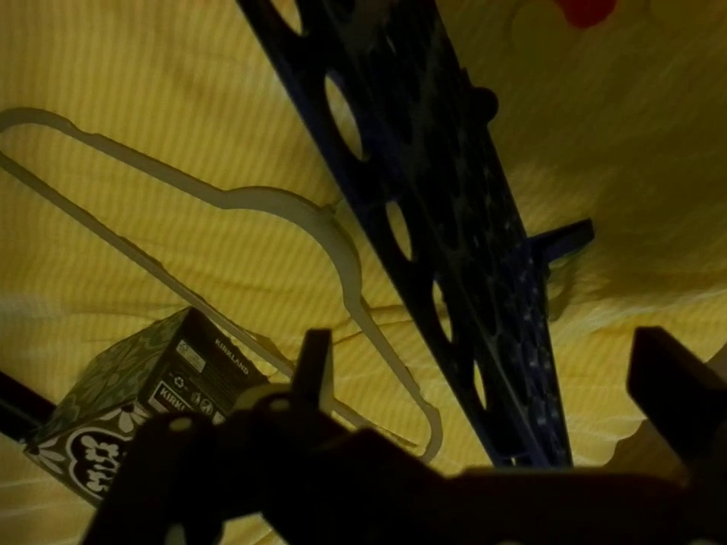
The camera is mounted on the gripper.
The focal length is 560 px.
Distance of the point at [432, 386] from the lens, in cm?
47.6 cm
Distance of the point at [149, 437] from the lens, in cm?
10.5 cm
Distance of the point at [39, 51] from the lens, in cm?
36.2 cm
